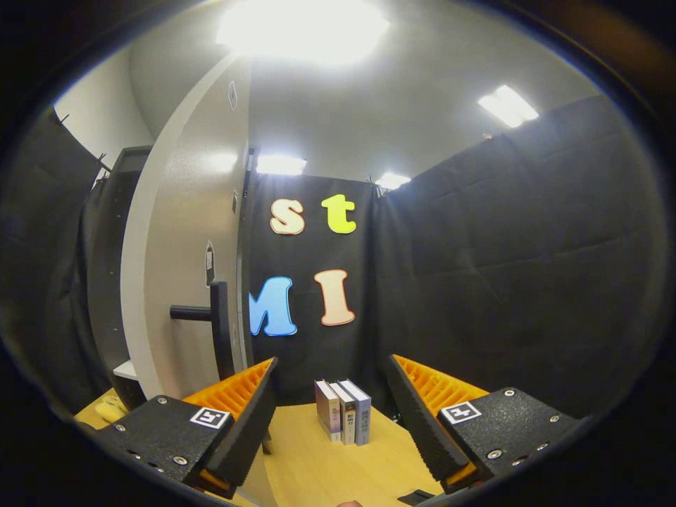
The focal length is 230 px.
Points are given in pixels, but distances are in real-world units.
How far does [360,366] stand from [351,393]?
48.7cm

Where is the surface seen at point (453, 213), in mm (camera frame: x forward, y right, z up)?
(847, 488, 191)

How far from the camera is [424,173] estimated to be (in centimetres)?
102.7

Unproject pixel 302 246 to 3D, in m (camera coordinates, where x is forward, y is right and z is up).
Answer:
(1.071, -0.170, 0.040)

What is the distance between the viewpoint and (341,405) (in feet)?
1.552

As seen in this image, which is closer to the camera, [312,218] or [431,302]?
[431,302]

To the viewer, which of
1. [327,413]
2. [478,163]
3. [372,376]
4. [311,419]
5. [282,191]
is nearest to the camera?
[327,413]

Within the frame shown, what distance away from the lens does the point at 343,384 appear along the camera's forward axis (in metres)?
0.570

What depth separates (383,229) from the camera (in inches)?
46.56

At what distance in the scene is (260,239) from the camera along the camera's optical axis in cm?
101.2

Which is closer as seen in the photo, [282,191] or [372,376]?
[372,376]

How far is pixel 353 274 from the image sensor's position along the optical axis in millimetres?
1094

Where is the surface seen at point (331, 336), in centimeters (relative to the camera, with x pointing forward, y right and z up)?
(96.1, -2.8, -43.1)

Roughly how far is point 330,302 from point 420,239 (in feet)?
1.734

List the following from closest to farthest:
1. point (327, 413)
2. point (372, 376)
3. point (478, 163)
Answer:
1. point (327, 413)
2. point (478, 163)
3. point (372, 376)

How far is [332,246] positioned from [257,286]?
1.405ft

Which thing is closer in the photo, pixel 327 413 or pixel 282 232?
pixel 327 413

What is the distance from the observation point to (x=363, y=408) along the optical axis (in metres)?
0.454

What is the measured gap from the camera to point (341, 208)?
122.6 centimetres

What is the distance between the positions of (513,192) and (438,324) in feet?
2.149

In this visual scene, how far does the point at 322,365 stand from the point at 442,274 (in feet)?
2.277

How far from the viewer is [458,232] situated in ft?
2.676

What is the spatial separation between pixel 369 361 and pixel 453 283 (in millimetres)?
578
